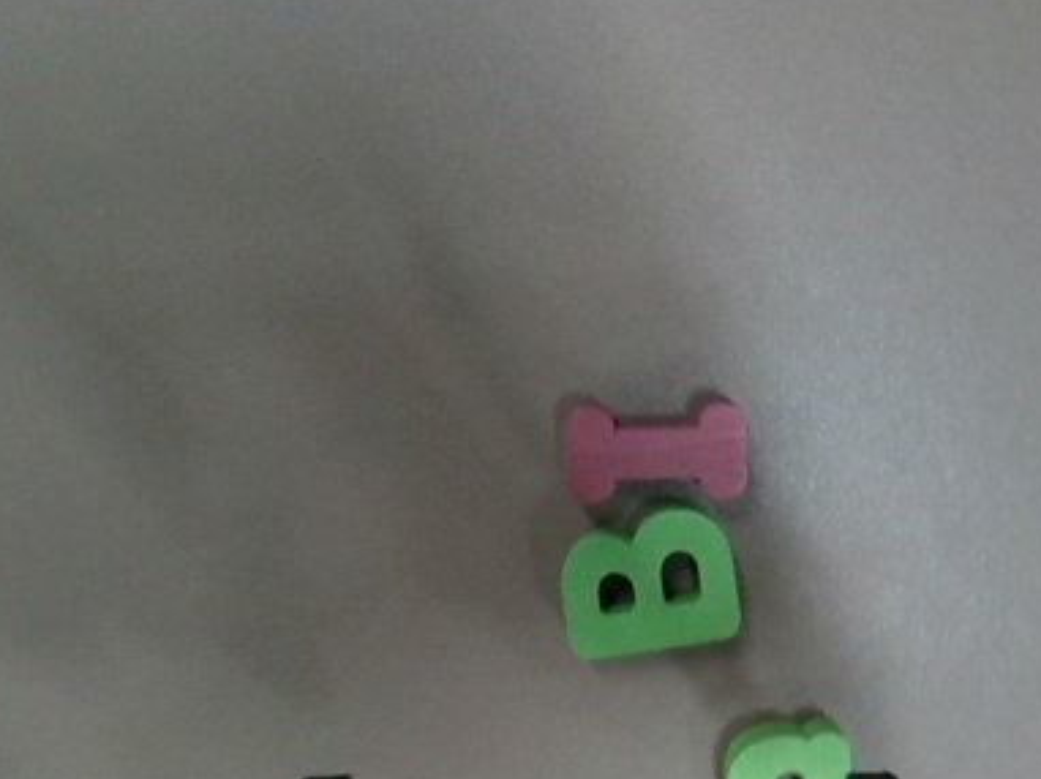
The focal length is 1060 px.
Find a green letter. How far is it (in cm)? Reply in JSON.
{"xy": [655, 589], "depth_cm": 18.7}
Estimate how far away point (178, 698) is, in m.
0.190
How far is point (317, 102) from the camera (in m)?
0.181
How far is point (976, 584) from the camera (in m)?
0.196
